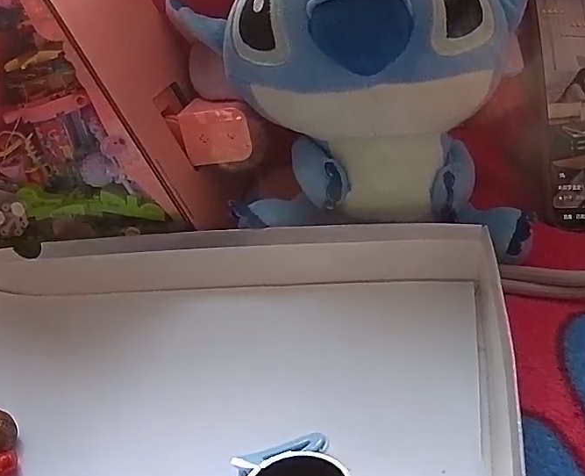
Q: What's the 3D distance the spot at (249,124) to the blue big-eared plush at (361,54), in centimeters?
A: About 9.0 cm apart.
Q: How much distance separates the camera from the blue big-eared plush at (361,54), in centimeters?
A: That's 29.5 cm.
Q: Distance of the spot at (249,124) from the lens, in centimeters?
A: That's 36.2 cm.
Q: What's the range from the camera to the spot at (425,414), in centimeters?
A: About 24.8 cm.
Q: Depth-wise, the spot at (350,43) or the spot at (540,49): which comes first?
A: The closer one is the spot at (350,43).
